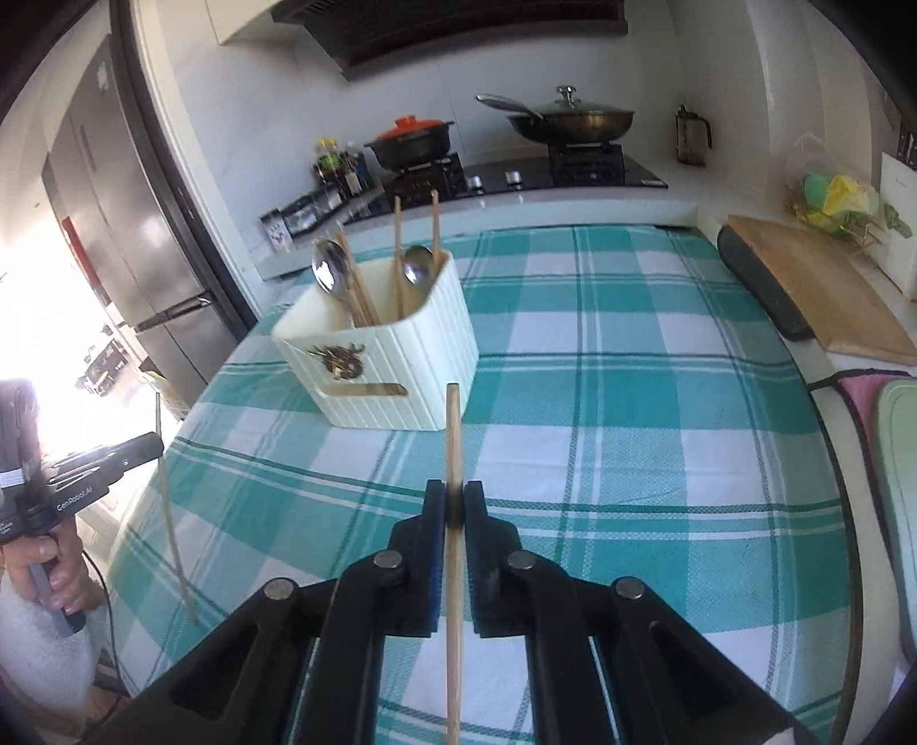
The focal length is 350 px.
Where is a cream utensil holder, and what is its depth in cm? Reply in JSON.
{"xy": [383, 376], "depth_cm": 28.6}
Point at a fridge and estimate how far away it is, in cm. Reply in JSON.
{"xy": [157, 288], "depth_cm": 84.4}
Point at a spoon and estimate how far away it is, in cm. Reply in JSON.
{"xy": [418, 257], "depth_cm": 32.2}
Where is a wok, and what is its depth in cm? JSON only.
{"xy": [571, 120], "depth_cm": 53.8}
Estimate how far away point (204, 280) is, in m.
0.776
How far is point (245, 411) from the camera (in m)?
0.439
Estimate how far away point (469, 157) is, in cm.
97.4
